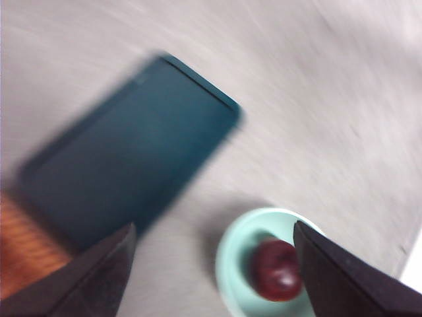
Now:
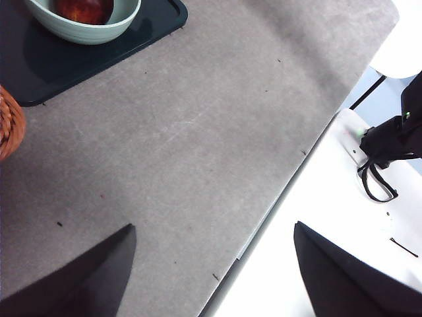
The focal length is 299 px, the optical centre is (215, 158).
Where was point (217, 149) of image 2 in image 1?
hidden
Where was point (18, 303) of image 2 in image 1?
on the gripper
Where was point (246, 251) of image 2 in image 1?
out of view
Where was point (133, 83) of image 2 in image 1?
[197, 210]
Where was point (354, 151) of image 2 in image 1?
out of view
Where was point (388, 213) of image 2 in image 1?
out of view
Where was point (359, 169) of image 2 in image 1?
out of view
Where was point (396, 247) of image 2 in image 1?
out of view
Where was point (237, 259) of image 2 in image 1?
out of view
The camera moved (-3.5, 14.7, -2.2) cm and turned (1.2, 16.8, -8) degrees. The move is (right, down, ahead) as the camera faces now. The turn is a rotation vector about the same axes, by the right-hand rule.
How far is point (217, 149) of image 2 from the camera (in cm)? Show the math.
In image 1: hidden, so can't triangulate
Depth by eye ≈ 37.3 cm
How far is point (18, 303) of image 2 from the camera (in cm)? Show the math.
In image 1: it moves with the camera, so can't triangulate
Depth by eye ≈ 7.1 cm
